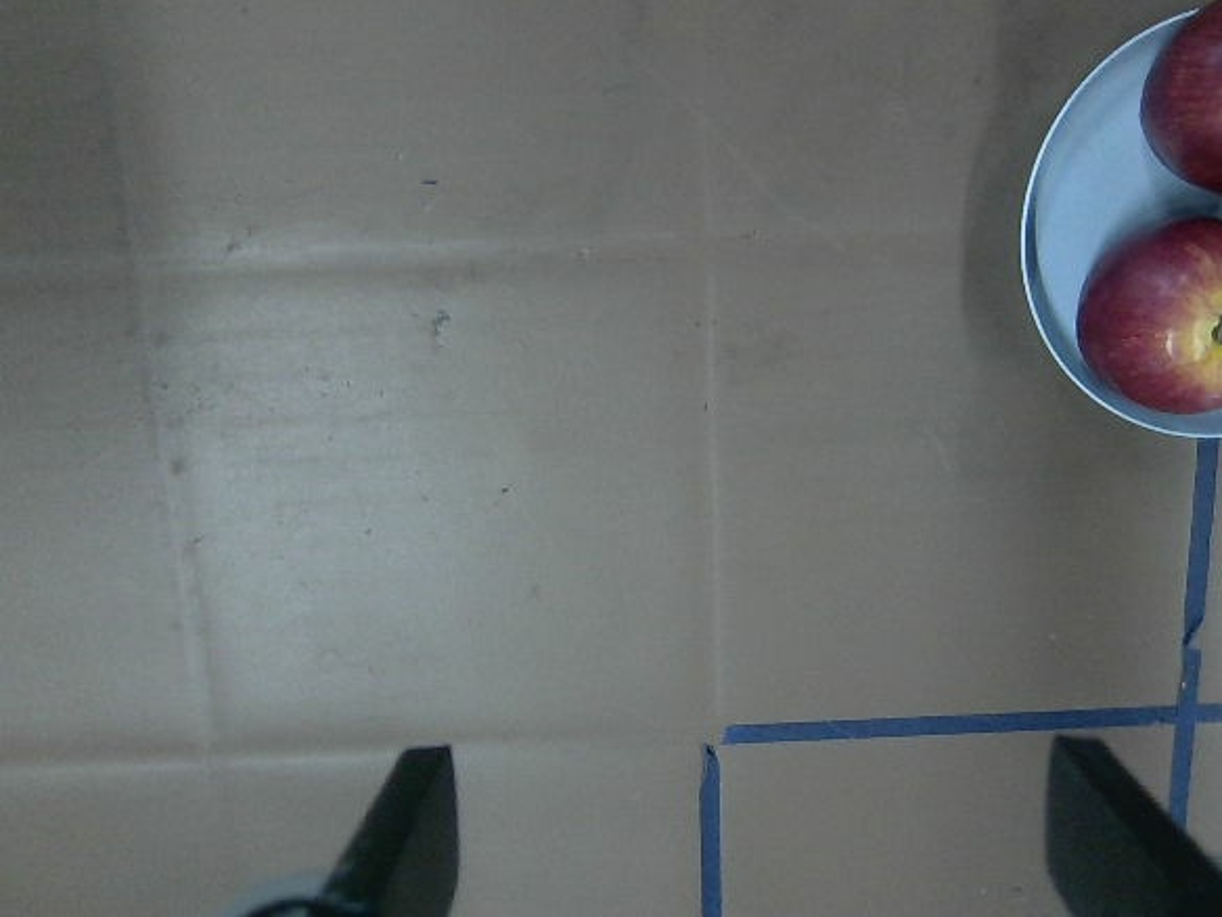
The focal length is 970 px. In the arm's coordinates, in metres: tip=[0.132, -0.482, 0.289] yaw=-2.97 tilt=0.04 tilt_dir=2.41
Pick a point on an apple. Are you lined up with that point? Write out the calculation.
Apple: pixel (1187, 308)
Where the gripper would land: (689, 458)
Offset right in the picture ≈ 0.189 m
Offset up in the picture ≈ 0.067 m
Picture right, in the arm's axes = (cos(yaw), sin(yaw)) = (cos(-2.97), sin(-2.97)) = (-0.985, -0.171)
Picture up, in the arm's axes = (-sin(yaw), cos(yaw)) = (0.171, -0.985)
Move = offset right × picture right + offset up × picture up = 0.189 × (-0.985, -0.171) + 0.067 × (0.171, -0.985) = (-0.175, -0.098) m
New position = tip + move = (0.132, -0.482) + (-0.175, -0.098) = (-0.043, -0.580) m
Distance to move = √((-0.175)² + (-0.098)²) = 0.201 m
Lined up (within 0.02 m)? 0.201 ≥ 0.02, so no
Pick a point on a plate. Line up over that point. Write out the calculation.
Plate: pixel (1099, 185)
Where the gripper would land: (689, 458)
Offset right in the picture ≈ 0.181 m
Offset up in the picture ≈ 0.119 m
Picture right, in the arm's axes = (cos(yaw), sin(yaw)) = (cos(-2.97), sin(-2.97)) = (-0.985, -0.171)
Picture up, in the arm's axes = (-sin(yaw), cos(yaw)) = (0.171, -0.985)
Move = offset right × picture right + offset up × picture up = 0.181 × (-0.985, -0.171) + 0.119 × (0.171, -0.985) = (-0.158, -0.148) m
New position = tip + move = (0.132, -0.482) + (-0.158, -0.148) = (-0.026, -0.630) m
Distance to move = √((-0.158)² + (-0.148)²) = 0.216 m
Lined up before the move (within 0.02 m)? 0.216 ≥ 0.02, so no
